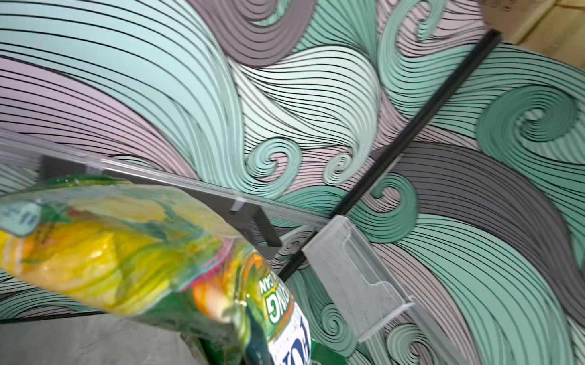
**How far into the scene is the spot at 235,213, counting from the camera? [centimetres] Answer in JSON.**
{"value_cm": 58.3}

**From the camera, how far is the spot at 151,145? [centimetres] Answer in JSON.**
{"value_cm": 43.0}

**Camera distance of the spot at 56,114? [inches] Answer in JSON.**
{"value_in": 13.1}

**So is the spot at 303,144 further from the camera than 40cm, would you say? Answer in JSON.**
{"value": true}

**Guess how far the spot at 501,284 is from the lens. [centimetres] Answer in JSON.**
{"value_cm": 61.4}

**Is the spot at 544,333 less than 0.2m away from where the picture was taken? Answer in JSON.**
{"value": false}

